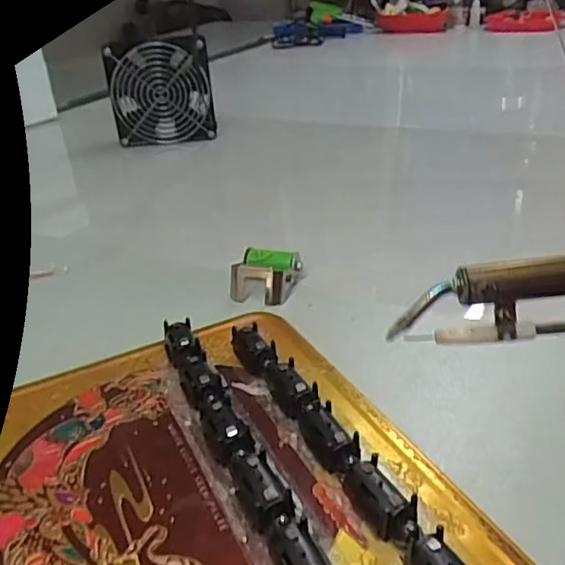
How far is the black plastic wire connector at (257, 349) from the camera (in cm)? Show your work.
Edges: (232, 326), (267, 365)
True size ≈ 2.7 cm
Size in the image = √((267 − 232)² + (365 − 326)²) = 52 px
Focal length ≈ 590 px
Distance = focal length × true size ÷ size in the image = 590 × 2.7 ÷ 52 = 30.6 cm
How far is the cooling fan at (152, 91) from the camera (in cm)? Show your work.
Edges: (150, 40), (164, 145)
True size ≈ 13.0 cm
Size in the image = √((164 − 150)² + (145 − 40)²) = 106 px
Distance = focal length × true size ÷ size in the image = 590 × 13.0 ÷ 106 = 72.4 cm
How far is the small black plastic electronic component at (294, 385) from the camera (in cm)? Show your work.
Edges: (270, 363), (304, 406)
True size ≈ 2.5 cm
Size in the image = √((304 − 270)² + (406 − 363)²) = 55 px
Distance = focal length × true size ÷ size in the image = 590 × 2.5 ÷ 55 = 26.8 cm
